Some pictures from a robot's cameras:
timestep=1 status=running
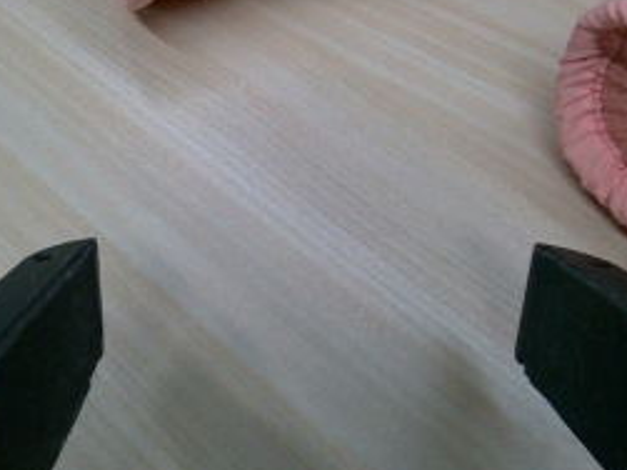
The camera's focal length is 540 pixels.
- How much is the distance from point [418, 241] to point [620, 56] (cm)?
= 5.8
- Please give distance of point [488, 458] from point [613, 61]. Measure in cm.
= 8.8
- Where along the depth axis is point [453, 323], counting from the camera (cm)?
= 12.2
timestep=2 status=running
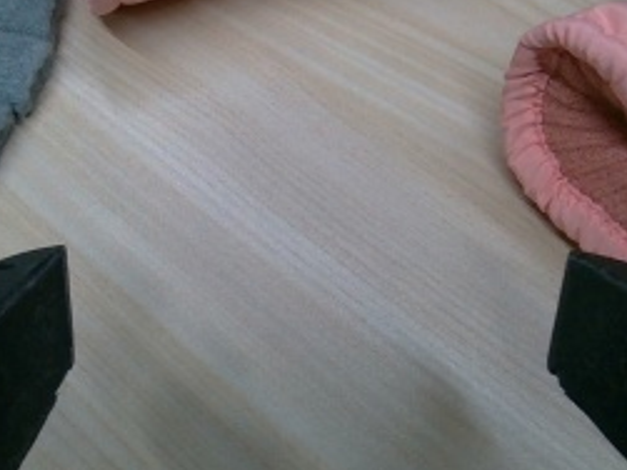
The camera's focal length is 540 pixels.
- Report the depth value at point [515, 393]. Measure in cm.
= 12.3
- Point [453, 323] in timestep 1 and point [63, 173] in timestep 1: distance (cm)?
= 10.0
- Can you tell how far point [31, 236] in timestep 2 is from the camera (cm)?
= 12.5
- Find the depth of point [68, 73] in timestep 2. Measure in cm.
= 14.7
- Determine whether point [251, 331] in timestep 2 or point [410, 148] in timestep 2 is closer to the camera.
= point [251, 331] in timestep 2
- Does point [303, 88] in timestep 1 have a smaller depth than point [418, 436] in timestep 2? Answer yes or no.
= no
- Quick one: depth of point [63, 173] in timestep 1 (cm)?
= 13.2
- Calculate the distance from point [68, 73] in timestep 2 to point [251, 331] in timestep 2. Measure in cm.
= 9.1
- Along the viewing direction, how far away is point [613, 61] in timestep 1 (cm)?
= 12.4
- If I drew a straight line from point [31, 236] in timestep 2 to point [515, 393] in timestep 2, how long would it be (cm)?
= 11.8
